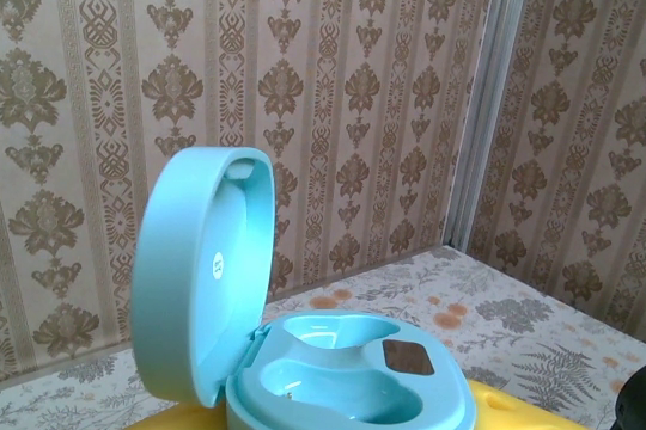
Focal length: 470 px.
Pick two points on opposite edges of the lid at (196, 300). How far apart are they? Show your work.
Real size ~ 3.5 cm
Endpoints: (180, 400), (222, 148)
Size in pixels = sqrt((222 - 180)**2 + (400 - 148)**2) = 255 px
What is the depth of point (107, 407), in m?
0.473
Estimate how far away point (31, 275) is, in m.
0.497
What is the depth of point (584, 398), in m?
0.556
